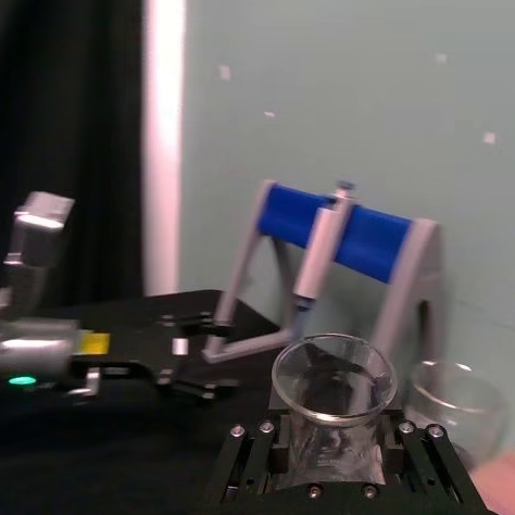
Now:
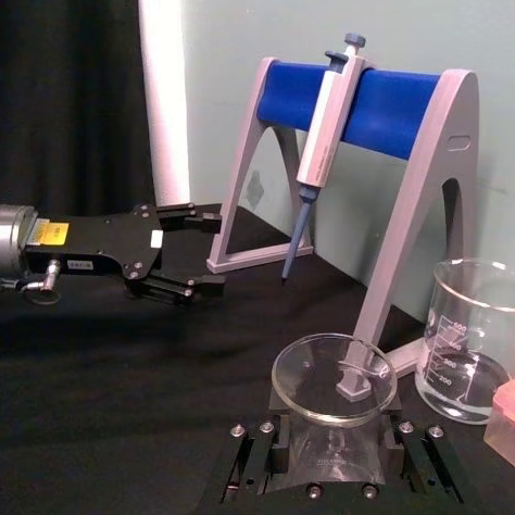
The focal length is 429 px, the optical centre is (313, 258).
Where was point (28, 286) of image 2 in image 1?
[75, 391]
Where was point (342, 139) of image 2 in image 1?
[335, 260]
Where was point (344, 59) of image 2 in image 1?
[337, 200]
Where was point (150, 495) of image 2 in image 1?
out of view
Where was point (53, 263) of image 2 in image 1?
[95, 370]
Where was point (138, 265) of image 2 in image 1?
[168, 372]
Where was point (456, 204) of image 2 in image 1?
[428, 317]
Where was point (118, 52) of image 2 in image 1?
[123, 151]
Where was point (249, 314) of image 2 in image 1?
[247, 404]
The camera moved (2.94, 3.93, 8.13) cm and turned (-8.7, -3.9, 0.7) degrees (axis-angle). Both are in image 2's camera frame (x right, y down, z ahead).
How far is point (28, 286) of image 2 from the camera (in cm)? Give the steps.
In image 1: (75, 391)
Lens distortion: small
Corrected for the turn = (75, 391) rotated by (8.7, 3.9, -0.7) degrees = (120, 322)
Shift in x = 120 - 28 = 92 px
Pixels from centre = 120 - 313 = -193 px
Depth = (focal length × move right - pixels from centre × move ahead) / shift = (429 × 2.94 - (-193) × 8.13) / 92 = (1261.26 - (-1569.09)) / 92 = 2830.35 / 92 = 30.8 cm
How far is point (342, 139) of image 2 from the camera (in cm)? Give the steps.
In image 1: (335, 260)
Lens distortion: small
Corrected for the turn = (335, 260) rotated by (8.7, 3.9, -0.7) degrees = (365, 194)
Shift in y = 194 - 139 = 55 px
Pixels from centre = 194 - 258 = -64 px
Depth = (focal length × move down - pixels from centre × move ahead) / shift = (429 × 3.93 - (-64) × 8.13) / 55 = (1685.97 - (-520.32)) / 55 = 2206.29 / 55 = 40.1 cm
